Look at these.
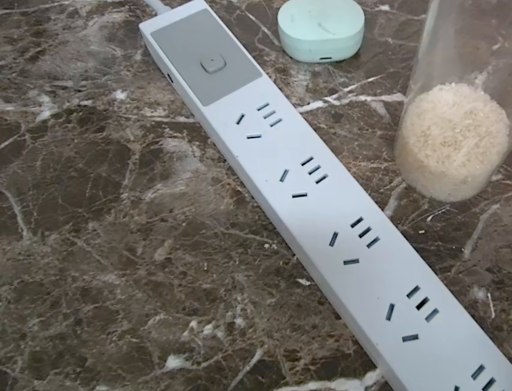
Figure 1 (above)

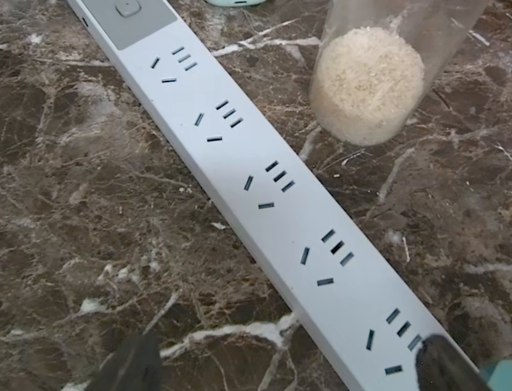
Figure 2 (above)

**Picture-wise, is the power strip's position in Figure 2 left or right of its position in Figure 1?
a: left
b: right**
a: left

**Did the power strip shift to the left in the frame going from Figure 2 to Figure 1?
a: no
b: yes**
a: no

